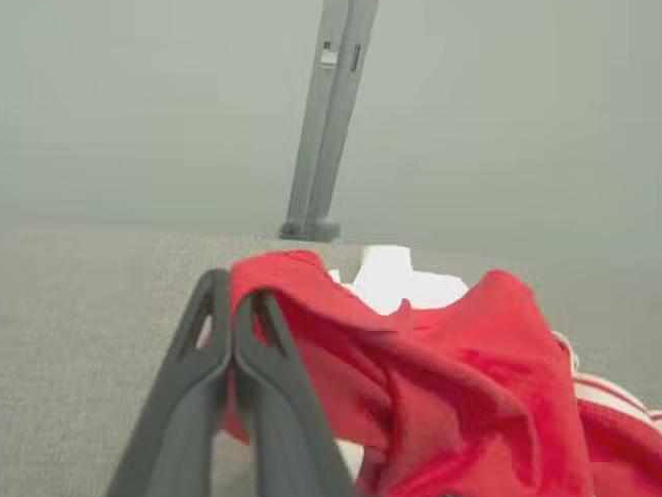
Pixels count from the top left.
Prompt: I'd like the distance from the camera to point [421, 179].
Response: 82.0 cm

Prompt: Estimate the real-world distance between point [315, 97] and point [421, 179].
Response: 22.0 cm

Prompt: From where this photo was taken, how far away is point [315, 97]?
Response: 70.2 cm

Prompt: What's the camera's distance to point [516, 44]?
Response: 74.2 cm

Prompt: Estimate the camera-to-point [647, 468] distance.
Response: 26.7 cm

